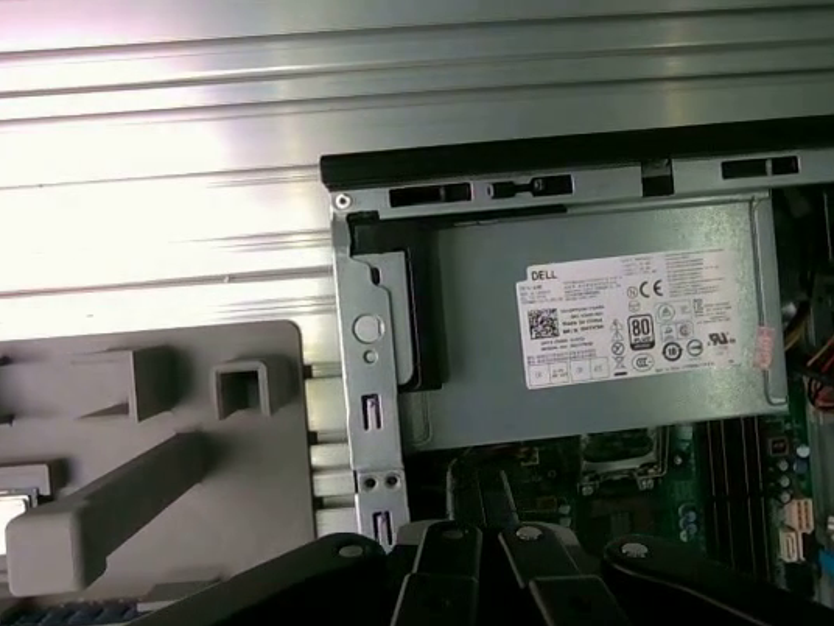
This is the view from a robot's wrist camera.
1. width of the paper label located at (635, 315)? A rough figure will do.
4 cm
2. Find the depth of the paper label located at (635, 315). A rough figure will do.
22 cm
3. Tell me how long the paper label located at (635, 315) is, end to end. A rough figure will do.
8 cm
